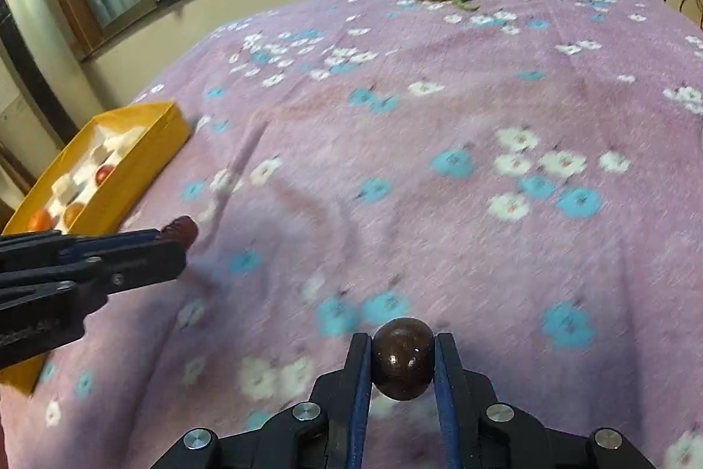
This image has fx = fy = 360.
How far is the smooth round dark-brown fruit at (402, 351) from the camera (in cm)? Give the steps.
Real size ≈ 2.8 cm
Edges: (402, 317), (402, 400)
Apparent size = 400 − 317 = 83 px
Depth = focal length × real size / apparent size = 360 × 2.8 / 83 = 12.1 cm
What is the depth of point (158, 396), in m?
0.150
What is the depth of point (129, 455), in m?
0.129
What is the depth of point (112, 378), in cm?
16.0
